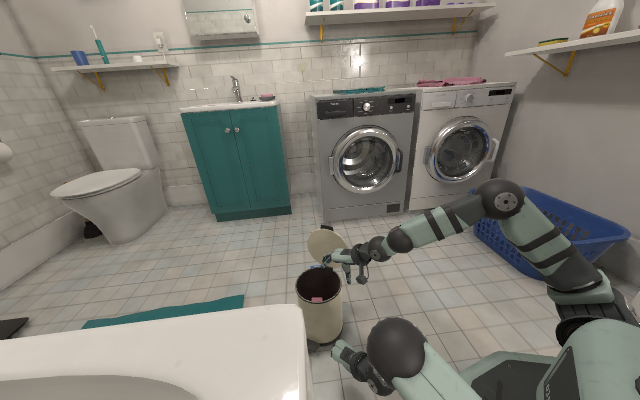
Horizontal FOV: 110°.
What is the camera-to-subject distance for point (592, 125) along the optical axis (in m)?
1.123

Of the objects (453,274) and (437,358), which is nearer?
(437,358)

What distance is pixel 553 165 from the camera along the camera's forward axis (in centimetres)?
131.6

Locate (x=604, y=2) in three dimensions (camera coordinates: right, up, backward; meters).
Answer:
(1.151, 0.799, -0.919)

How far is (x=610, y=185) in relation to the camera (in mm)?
1080

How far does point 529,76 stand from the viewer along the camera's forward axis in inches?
55.00

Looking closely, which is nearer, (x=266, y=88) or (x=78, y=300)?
(x=78, y=300)

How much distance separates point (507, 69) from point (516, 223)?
1.664 m

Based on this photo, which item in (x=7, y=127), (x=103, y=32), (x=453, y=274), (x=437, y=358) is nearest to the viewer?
(x=437, y=358)

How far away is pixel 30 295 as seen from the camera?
1.217 m

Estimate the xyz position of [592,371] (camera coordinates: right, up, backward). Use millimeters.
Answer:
(403, -253, -335)

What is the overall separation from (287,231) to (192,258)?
611mm

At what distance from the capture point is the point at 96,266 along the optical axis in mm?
1399

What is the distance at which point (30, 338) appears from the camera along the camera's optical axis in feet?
1.244

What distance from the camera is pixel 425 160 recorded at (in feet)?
5.000

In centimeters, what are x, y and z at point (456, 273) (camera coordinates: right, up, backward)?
(69.7, -37.5, -115.9)

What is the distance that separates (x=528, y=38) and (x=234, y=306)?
88.53 inches

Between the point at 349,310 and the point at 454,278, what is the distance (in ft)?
1.843

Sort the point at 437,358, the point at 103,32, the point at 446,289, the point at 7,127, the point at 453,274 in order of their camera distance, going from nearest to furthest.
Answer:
the point at 437,358 → the point at 446,289 → the point at 453,274 → the point at 7,127 → the point at 103,32

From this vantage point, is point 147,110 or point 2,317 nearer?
point 2,317

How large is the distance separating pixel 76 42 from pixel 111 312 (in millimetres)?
1789

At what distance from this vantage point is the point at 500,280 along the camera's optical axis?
110.2 cm

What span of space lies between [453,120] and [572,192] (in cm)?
73.2
